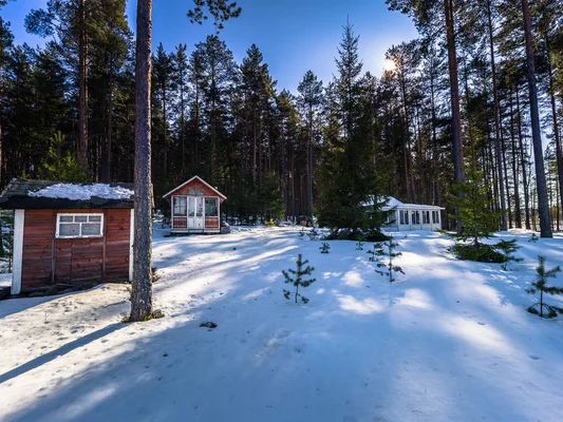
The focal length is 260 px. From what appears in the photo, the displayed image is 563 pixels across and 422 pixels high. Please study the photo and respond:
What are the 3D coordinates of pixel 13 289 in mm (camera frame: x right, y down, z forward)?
(-7430, 2181, 7122)

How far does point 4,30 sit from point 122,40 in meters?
8.75

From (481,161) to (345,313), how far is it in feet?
111

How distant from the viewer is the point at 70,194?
25.9ft

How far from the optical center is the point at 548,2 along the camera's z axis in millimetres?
10951

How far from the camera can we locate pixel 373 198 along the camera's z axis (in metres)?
12.6

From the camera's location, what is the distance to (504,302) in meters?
5.01

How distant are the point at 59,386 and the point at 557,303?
816cm

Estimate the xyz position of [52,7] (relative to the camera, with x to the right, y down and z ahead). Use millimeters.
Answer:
(-11951, -10610, 13396)

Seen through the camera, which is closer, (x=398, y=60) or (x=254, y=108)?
(x=398, y=60)

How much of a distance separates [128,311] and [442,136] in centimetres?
2156

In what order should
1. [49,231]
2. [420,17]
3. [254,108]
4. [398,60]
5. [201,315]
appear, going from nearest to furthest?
1. [201,315]
2. [49,231]
3. [420,17]
4. [398,60]
5. [254,108]

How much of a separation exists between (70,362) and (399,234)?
17.1 metres

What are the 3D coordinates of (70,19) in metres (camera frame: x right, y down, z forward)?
(-11.14, -10.12, 13.55)

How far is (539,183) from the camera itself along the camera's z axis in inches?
439

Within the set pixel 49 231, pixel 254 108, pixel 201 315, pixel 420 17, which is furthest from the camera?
pixel 254 108

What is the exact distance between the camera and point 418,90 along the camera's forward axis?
24207 mm

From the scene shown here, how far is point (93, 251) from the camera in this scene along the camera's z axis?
8037 millimetres

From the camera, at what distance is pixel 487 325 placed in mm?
4172

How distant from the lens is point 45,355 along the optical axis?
391cm

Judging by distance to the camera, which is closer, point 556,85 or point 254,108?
point 556,85

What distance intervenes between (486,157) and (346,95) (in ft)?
76.4

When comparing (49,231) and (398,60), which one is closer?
(49,231)
